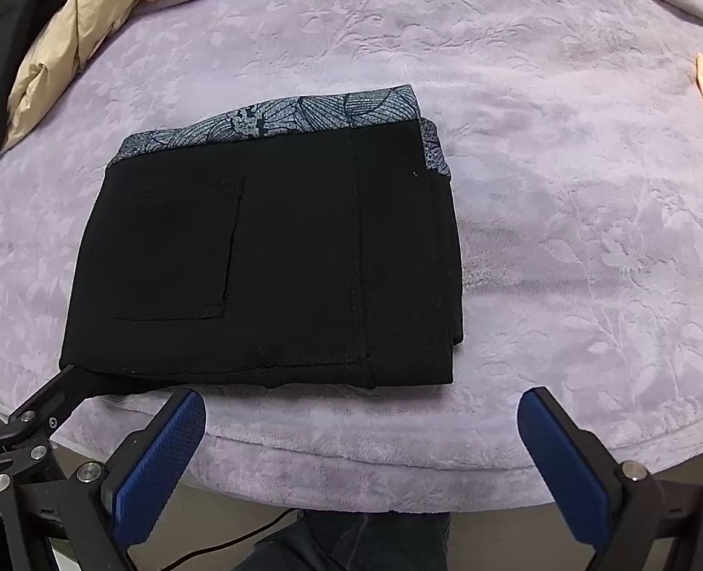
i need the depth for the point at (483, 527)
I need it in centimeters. 72 cm
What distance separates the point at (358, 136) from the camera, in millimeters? 227 mm
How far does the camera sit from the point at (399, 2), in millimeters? 312 mm
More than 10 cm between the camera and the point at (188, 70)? yes
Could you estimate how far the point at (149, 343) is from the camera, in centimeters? 21 cm
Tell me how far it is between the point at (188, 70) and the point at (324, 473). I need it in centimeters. 41 cm
